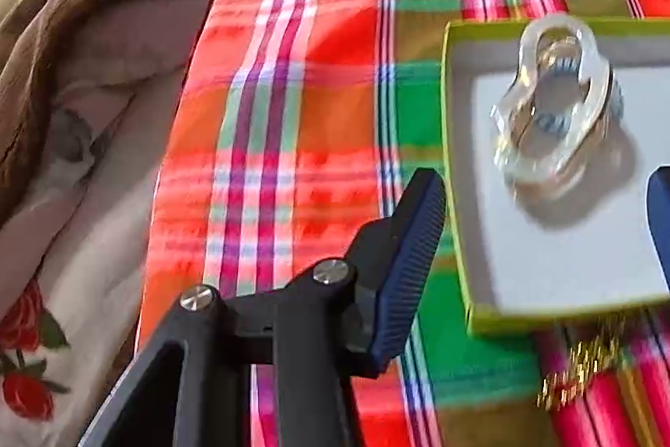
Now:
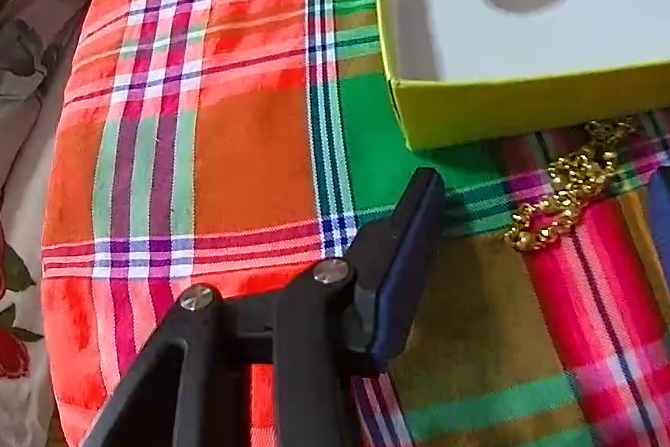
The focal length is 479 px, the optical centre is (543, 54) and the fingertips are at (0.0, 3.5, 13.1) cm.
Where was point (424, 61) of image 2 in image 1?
[481, 269]
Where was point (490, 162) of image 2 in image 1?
[528, 345]
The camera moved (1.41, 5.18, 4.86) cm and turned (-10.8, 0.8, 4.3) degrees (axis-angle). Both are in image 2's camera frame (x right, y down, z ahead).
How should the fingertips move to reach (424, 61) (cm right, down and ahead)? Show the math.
Same point in image 1: (481, 269)
Lens distortion: too large to triangulate
Depth by eye ≈ 14.8 cm
Right of the camera = (x - centre x) · depth / focal length = (424 - 543) · 14.8 / 479 = -3.7 cm
Down from the camera = (y - centre y) · depth / focal length = (61 - 54) · 14.8 / 479 = 0.2 cm
From the fingertips = (right, down, depth) - fingertips = (-3.7, 0.2, 14.8) - (0.0, 3.5, 13.1) = (-3.7, -3.3, 1.7) cm
Between the fingers? no
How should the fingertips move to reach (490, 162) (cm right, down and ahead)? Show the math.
Same point in image 1: (528, 345)
Lens distortion: too large to triangulate
Depth by eye ≈ 13.3 cm
Right of the camera = (x - centre x) · depth / focal length = (490 - 543) · 13.3 / 479 = -1.5 cm
Down from the camera = (y - centre y) · depth / focal length = (162 - 54) · 13.3 / 479 = 3.0 cm
From the fingertips = (right, down, depth) - fingertips = (-1.5, 3.0, 13.3) - (0.0, 3.5, 13.1) = (-1.5, -0.5, 0.2) cm
Between the fingers? yes
